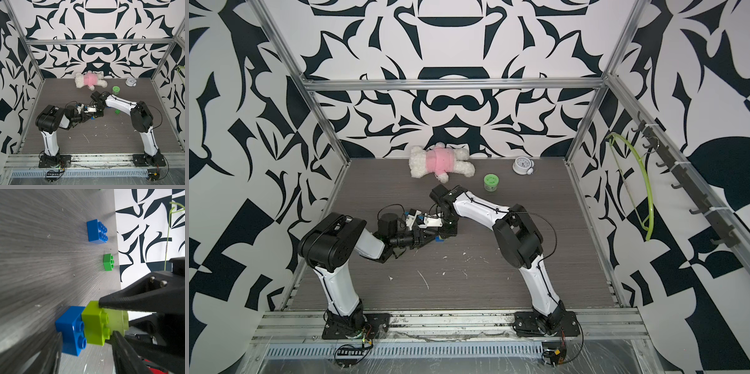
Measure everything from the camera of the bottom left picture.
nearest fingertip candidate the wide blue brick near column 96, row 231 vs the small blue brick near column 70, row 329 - the small blue brick
